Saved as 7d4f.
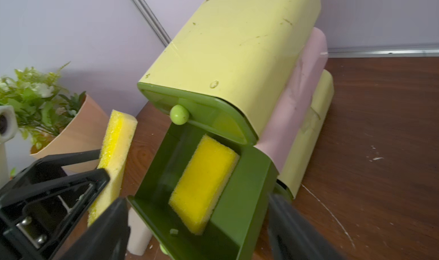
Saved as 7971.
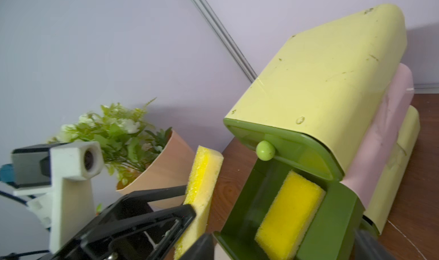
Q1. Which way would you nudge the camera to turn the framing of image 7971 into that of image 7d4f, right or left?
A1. Right.

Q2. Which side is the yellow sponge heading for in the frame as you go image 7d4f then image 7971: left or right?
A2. Right.

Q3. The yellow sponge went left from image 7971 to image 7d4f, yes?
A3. Yes.

